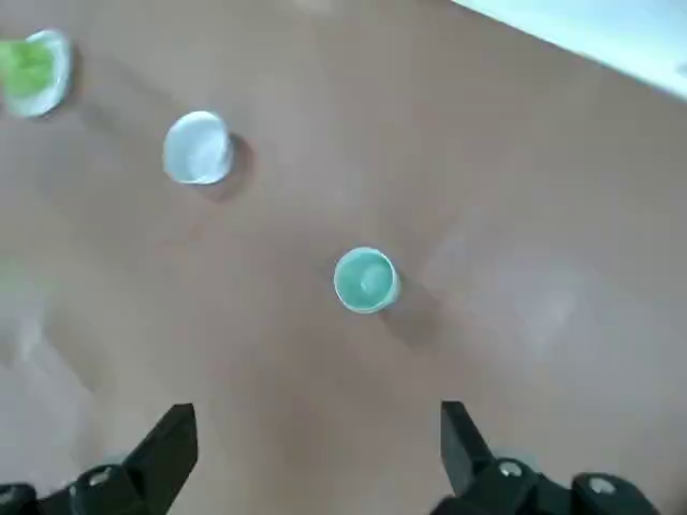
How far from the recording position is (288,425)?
60.2 centimetres

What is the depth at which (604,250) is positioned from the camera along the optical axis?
49.6 centimetres

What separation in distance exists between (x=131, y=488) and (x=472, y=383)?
1.616ft

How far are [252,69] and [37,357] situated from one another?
2.220 feet

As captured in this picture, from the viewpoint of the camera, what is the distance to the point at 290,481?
59.1 centimetres

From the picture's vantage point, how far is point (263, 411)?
61.8cm

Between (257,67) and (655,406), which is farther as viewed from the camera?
(257,67)

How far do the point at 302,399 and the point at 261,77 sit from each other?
0.52 m

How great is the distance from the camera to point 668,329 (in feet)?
1.52

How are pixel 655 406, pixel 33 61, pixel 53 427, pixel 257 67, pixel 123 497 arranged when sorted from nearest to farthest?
pixel 123 497 → pixel 655 406 → pixel 257 67 → pixel 53 427 → pixel 33 61

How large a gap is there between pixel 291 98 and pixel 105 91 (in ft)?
1.38

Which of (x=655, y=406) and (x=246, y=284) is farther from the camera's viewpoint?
(x=246, y=284)

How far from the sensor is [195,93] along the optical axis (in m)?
0.74

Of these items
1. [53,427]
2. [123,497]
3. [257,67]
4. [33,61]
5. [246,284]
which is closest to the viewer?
[123,497]

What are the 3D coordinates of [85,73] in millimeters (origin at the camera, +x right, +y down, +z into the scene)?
(-533, -382, 846)

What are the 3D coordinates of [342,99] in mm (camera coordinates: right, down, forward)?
(-3, -247, 640)

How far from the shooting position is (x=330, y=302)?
1.985 feet

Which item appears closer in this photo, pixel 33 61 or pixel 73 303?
pixel 73 303

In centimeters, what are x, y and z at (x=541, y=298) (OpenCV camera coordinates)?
(24.3, 4.9, 51.2)

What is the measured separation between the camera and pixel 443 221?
1.855ft

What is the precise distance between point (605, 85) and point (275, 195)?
476 mm

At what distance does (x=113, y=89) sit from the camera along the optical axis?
2.664ft

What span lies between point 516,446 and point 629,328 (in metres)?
0.19
